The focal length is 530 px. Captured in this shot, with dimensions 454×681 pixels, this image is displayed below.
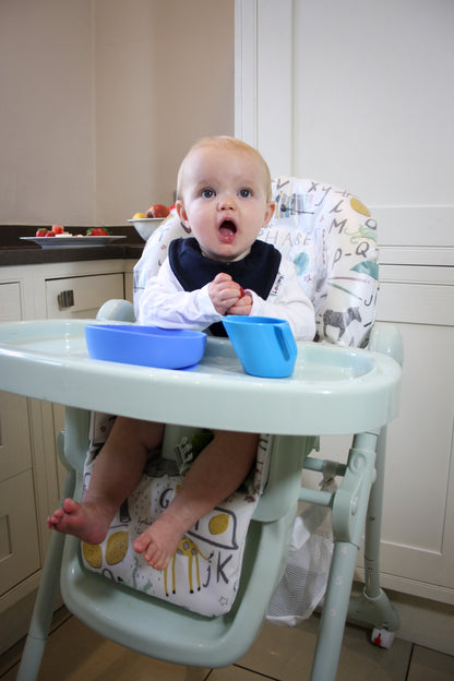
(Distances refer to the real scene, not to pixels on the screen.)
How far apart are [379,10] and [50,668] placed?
68.7 inches

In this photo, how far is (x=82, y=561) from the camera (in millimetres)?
824

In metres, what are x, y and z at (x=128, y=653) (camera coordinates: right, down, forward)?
(-0.25, 0.80, 1.35)

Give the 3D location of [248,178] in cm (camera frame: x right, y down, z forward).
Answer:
(4, -27, 89)

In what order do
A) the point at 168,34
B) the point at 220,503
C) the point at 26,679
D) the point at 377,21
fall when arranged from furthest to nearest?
the point at 168,34 > the point at 377,21 > the point at 26,679 > the point at 220,503

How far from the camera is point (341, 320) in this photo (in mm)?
949

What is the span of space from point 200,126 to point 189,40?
1.02ft

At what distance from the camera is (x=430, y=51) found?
1210 mm

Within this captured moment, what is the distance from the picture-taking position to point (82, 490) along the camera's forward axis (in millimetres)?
865

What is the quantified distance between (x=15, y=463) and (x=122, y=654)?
1.82ft

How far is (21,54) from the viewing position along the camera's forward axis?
1833 mm

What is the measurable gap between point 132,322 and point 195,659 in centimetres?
59

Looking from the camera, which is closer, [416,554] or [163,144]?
[416,554]

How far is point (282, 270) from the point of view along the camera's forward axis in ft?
3.20

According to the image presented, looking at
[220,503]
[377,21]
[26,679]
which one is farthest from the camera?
[377,21]

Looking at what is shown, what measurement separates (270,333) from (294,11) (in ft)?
3.50

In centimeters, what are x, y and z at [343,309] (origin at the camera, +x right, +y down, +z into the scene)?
(21, -6, 95)

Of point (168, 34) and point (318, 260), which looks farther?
point (168, 34)

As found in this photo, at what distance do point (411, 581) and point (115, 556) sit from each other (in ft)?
3.19

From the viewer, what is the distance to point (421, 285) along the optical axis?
51.1 inches

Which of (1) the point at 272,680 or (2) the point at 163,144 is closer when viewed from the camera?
(1) the point at 272,680

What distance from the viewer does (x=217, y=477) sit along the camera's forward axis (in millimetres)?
743

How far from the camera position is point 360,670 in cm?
131
